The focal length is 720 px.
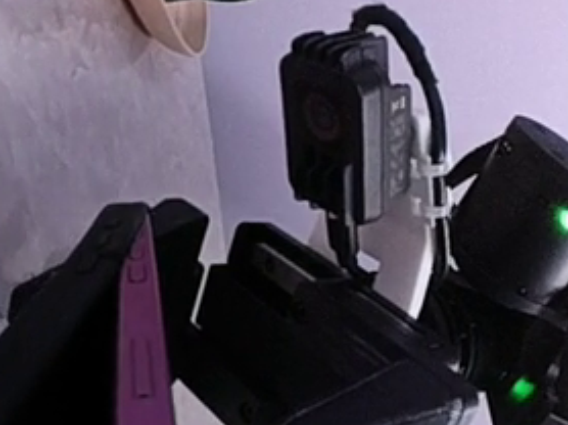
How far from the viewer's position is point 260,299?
10.12 inches

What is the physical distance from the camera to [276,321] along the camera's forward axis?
0.818ft

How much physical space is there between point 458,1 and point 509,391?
518mm

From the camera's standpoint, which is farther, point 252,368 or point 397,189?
point 252,368

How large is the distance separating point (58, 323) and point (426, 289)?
153 millimetres

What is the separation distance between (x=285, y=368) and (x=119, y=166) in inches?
7.12

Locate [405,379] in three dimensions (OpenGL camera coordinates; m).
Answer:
(0.034, -0.044, -0.190)

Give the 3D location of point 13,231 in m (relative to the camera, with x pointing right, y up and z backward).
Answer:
(-0.097, -0.006, -0.248)

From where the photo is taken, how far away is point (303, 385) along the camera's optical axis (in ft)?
0.783

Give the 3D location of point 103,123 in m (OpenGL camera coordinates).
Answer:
(-0.092, 0.047, -0.363)

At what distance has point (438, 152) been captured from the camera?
8.47 inches

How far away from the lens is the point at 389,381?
0.190 metres

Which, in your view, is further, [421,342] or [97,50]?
[97,50]

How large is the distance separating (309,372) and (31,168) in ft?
0.440

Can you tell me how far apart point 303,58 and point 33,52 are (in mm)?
139

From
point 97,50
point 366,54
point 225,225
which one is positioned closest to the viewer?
point 366,54

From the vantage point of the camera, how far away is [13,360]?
0.098 metres

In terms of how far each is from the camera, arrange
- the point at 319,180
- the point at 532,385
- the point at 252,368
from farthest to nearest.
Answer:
1. the point at 532,385
2. the point at 252,368
3. the point at 319,180

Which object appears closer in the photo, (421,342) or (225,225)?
(421,342)

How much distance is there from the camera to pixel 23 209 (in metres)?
0.259

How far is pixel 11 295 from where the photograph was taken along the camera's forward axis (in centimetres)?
23.7

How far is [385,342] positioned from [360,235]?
0.039 m

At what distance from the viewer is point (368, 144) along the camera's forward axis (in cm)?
20.0
